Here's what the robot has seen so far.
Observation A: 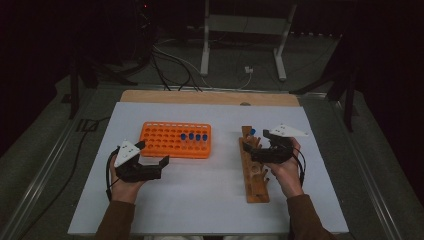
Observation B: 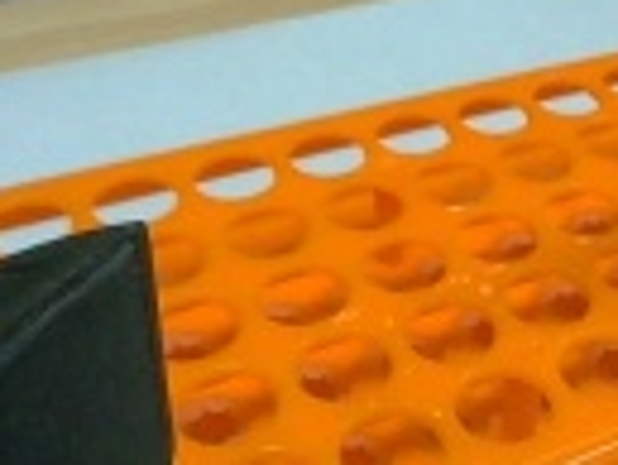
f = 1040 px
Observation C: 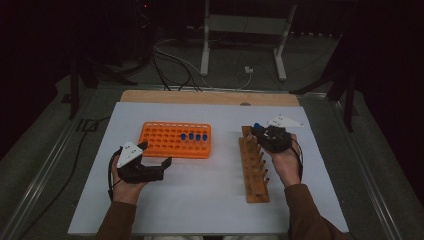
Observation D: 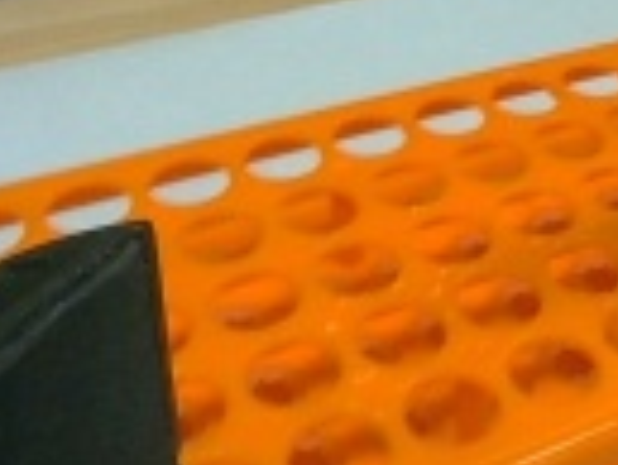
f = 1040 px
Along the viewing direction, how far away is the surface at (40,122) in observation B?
By my estimate, the surface at (40,122) in observation B is 0.363 m from the camera.
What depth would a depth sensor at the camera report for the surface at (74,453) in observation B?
In camera coordinates, the surface at (74,453) in observation B has a depth of 0.079 m.
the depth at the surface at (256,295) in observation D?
The depth at the surface at (256,295) in observation D is 0.228 m.
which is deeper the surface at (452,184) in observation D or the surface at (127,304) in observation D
Out of the surface at (452,184) in observation D and the surface at (127,304) in observation D, the one further from the camera is the surface at (452,184) in observation D.
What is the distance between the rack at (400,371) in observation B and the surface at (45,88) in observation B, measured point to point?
Going straight from the rack at (400,371) in observation B to the surface at (45,88) in observation B covers 0.220 m.
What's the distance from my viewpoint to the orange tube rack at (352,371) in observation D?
By my estimate, the orange tube rack at (352,371) in observation D is 0.204 m from the camera.
